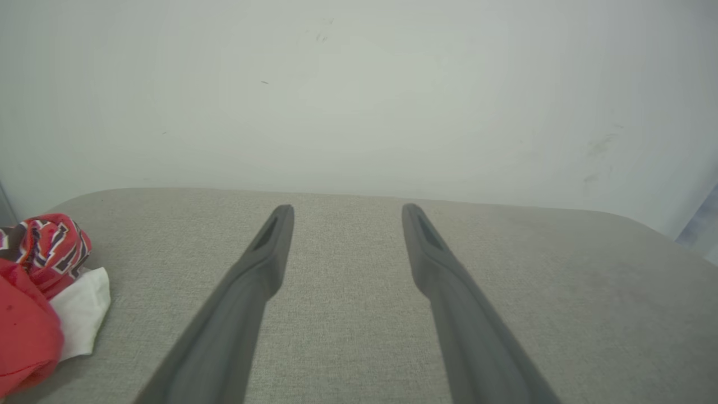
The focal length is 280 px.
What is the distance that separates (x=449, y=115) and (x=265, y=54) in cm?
40.1

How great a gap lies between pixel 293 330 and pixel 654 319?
1.308ft

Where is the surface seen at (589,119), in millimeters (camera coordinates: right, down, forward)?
(572, -183, 650)

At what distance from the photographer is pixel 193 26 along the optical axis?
19.04 inches

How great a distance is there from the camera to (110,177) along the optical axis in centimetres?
58.7

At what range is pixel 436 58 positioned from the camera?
0.55 meters

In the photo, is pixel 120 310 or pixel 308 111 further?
pixel 308 111

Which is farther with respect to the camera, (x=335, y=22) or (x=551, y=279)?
(x=335, y=22)

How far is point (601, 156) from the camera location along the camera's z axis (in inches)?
27.50

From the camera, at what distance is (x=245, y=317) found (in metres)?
0.07

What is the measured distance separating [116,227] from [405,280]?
356 millimetres

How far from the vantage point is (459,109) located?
606 millimetres

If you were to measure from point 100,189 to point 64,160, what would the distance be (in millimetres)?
88

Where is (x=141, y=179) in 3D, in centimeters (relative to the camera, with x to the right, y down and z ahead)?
(-47.7, -3.3, 59.8)

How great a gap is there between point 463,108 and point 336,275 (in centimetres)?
49.1

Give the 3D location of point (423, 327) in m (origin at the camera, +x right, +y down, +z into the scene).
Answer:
(0.061, 0.122, 0.249)

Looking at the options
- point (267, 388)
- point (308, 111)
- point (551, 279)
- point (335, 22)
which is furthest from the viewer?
point (308, 111)

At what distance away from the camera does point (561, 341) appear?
252mm

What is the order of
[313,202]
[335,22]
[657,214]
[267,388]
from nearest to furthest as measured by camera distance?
[267,388], [313,202], [335,22], [657,214]

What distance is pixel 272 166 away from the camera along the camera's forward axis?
2.021 ft

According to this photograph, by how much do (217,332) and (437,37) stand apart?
24.26 inches

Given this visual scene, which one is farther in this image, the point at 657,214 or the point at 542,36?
the point at 657,214

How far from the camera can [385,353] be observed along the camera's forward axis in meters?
0.23
